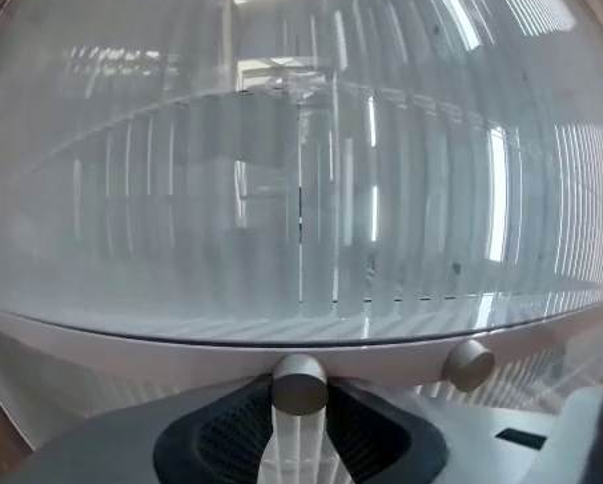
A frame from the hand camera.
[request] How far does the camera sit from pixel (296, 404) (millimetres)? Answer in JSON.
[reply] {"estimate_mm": 89}
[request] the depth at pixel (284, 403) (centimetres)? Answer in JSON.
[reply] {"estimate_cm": 8.9}
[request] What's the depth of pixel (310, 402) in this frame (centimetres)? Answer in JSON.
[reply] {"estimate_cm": 8.9}
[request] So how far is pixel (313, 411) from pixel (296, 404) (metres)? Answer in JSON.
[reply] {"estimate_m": 0.012}
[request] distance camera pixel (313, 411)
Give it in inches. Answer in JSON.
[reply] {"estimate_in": 3.5}
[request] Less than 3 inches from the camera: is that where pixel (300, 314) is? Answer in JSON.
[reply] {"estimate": false}
